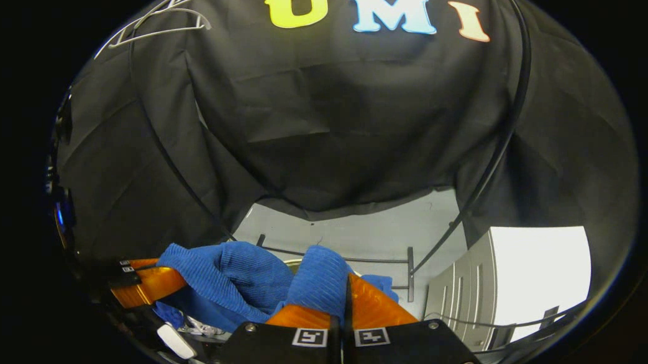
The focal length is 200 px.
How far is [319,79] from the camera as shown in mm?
815

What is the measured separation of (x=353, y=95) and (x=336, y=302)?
94.9 cm

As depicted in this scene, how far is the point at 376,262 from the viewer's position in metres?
1.04

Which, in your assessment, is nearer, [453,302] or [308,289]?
[308,289]

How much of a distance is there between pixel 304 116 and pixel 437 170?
3.107 ft

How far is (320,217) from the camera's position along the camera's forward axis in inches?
52.46

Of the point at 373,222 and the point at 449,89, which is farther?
the point at 373,222

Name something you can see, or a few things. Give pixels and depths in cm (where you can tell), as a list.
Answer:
- garment (235, 280)
- white cabinet (460, 288): 43.1 cm

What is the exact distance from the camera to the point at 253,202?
1439mm

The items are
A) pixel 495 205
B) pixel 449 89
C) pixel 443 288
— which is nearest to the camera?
pixel 443 288

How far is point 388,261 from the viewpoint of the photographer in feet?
3.36

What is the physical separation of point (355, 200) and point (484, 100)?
1135mm

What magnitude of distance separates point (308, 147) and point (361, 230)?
2.209 ft

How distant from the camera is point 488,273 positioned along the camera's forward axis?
1.006ft

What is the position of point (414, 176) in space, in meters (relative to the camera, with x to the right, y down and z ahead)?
(0.608, -0.045, 1.240)

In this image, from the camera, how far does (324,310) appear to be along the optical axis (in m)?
0.09

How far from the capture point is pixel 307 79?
0.82 metres

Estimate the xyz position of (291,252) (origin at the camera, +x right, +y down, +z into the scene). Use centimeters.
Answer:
(-20.2, 47.7, 112.3)
